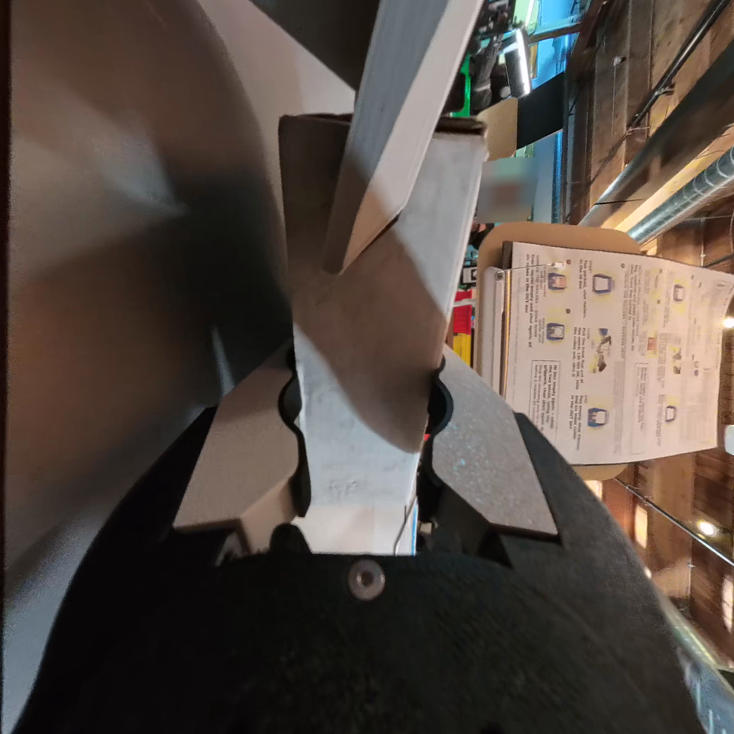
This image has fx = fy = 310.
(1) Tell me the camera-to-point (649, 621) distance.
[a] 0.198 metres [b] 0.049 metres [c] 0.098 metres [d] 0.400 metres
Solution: b
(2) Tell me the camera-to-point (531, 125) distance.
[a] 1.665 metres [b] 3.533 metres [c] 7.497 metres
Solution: a
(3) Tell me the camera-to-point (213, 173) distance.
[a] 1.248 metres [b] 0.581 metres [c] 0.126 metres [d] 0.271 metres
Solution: c
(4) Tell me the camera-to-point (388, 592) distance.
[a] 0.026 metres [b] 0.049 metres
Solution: b
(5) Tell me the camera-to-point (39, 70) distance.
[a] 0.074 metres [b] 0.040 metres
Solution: a
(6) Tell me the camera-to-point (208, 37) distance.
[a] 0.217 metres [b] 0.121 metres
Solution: b
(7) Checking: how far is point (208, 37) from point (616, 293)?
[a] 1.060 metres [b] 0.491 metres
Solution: b
